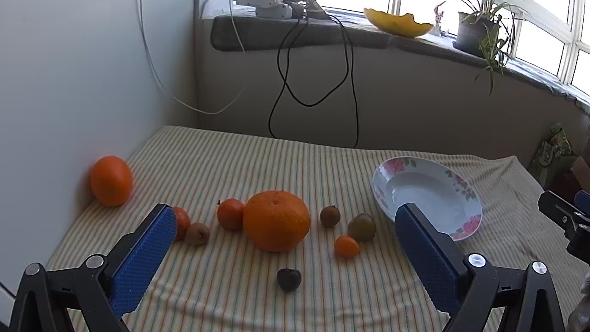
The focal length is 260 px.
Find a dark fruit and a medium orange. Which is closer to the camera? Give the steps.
Dark fruit: pixel (288, 277), depth ≈ 21.8 cm
Medium orange: pixel (276, 218), depth ≈ 24.9 cm
Compare the depths: 21.8 < 24.9
Answer: dark fruit
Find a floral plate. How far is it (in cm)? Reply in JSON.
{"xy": [440, 193], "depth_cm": 34.7}
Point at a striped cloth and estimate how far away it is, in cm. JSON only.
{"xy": [360, 321], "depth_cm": 19.0}
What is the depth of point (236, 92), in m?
0.636
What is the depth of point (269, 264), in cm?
25.0
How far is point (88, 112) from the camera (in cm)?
27.5
